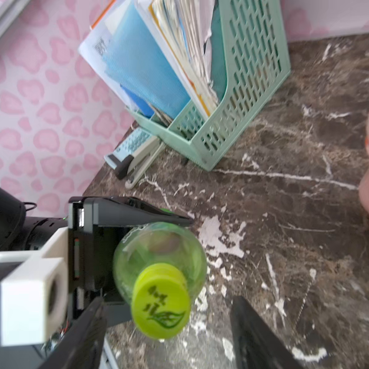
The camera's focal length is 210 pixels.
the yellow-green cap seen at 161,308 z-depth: 0.10 metres.
